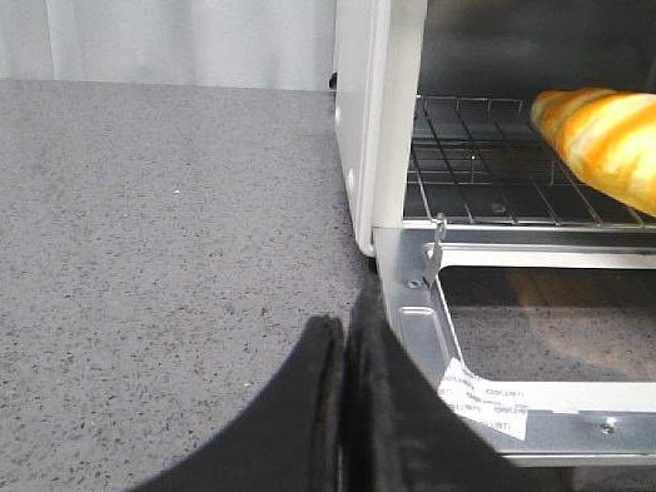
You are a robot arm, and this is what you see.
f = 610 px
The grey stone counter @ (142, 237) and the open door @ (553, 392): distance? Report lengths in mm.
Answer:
287mm
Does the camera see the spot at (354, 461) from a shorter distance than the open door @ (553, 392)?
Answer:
Yes
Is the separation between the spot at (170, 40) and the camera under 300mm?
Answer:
No
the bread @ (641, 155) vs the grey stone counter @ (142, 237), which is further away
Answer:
The grey stone counter
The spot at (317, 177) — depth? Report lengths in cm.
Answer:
52.5cm
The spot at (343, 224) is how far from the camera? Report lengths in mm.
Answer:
455mm
